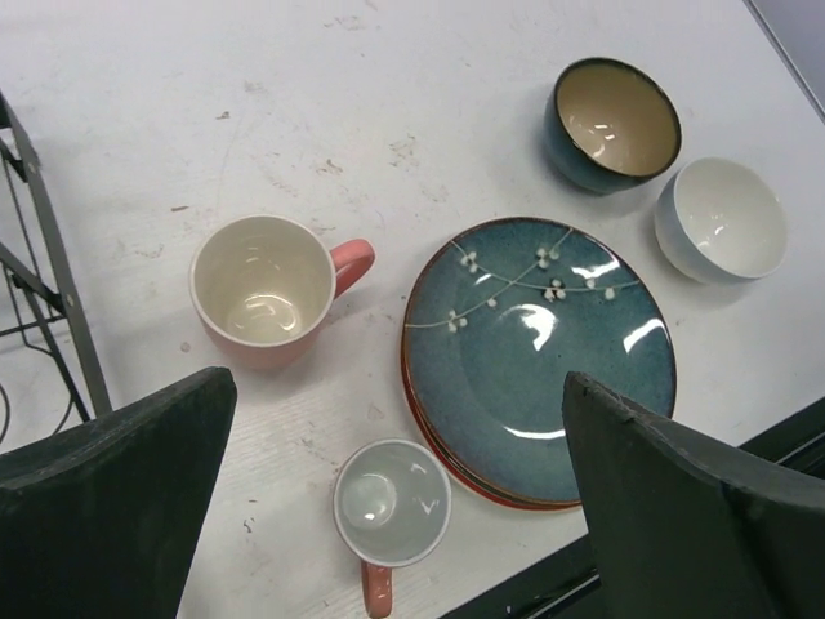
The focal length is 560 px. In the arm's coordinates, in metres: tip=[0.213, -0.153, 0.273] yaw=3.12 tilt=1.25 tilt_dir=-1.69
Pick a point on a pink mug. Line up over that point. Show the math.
Pink mug: pixel (268, 276)
Going straight down, the gripper lands at: (309, 467)
Error right in the image ≈ -0.041 m
Error up in the image ≈ 0.119 m
Image right, in the arm's axes = (cos(yaw), sin(yaw)) = (cos(3.12), sin(3.12)) = (-1.000, 0.022)
Image up, in the arm's axes = (-sin(yaw), cos(yaw)) = (-0.022, -1.000)
Move = error right × image right + error up × image up = -0.041 × (-1.000, 0.022) + 0.119 × (-0.022, -1.000) = (0.038, -0.120) m
Goal = tip + move = (0.213, -0.153) + (0.038, -0.120) = (0.251, -0.273) m
Distance to move = √(0.038² + (-0.120)²) = 0.126 m
Lined up before the move (within 0.02 m)? 0.126 ≥ 0.02, so no
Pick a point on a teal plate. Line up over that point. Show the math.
Teal plate: pixel (530, 306)
Going straight down, the gripper lands at: (309, 467)
Error right in the image ≈ 0.156 m
Error up in the image ≈ 0.121 m
Image right, in the arm's axes = (cos(yaw), sin(yaw)) = (cos(3.12), sin(3.12)) = (-1.000, 0.022)
Image up, in the arm's axes = (-sin(yaw), cos(yaw)) = (-0.022, -1.000)
Move = error right × image right + error up × image up = 0.156 × (-1.000, 0.022) + 0.121 × (-0.022, -1.000) = (-0.159, -0.118) m
Goal = tip + move = (0.213, -0.153) + (-0.159, -0.118) = (0.054, -0.271) m
Distance to move = √((-0.159)² + (-0.118)²) = 0.198 m
Lined up before the move (within 0.02 m)? 0.198 ≥ 0.02, so no
